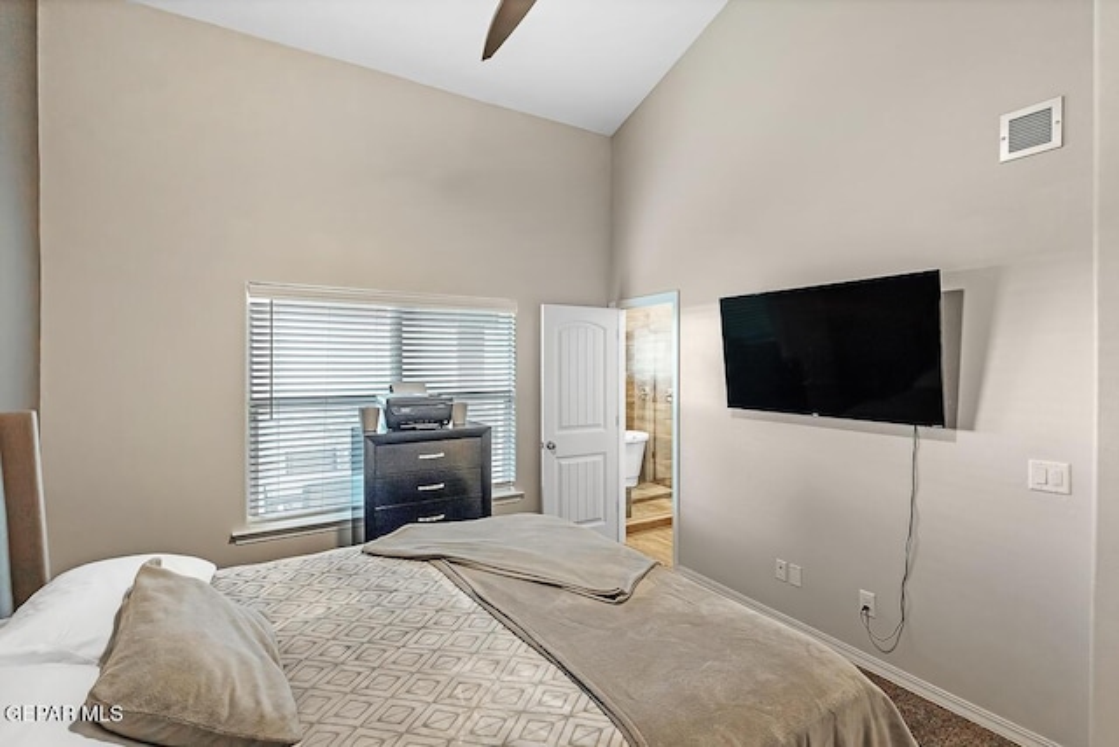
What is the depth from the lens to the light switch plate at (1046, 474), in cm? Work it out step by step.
Edge pixels: (1027, 476), (1070, 476)
True size across the view ~ 16.3 cm
Size in the image = 1070 - 1027 = 43 px
Focal length ~ 550 px
Depth = focal length * true size / size in the image = 550 * 16.3 / 43 = 208.5 cm
